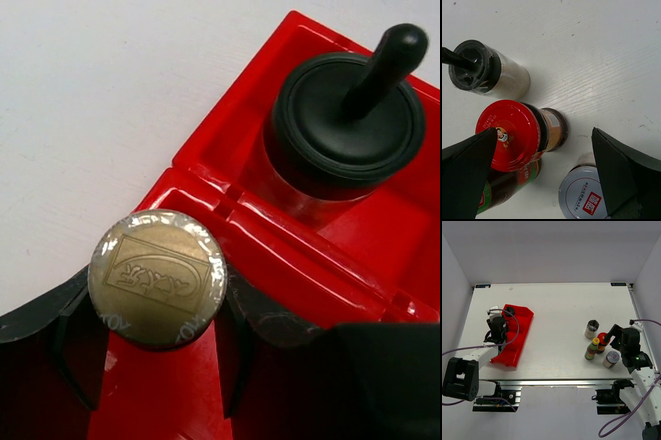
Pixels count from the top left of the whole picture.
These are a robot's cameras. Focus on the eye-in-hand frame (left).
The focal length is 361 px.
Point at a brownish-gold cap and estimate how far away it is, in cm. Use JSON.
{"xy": [158, 275], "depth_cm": 9.2}
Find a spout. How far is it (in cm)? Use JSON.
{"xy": [386, 68], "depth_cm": 11.6}
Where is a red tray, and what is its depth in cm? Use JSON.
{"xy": [321, 275], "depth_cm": 16.2}
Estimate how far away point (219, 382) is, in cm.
22.0
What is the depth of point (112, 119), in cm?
27.2
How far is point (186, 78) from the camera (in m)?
0.281
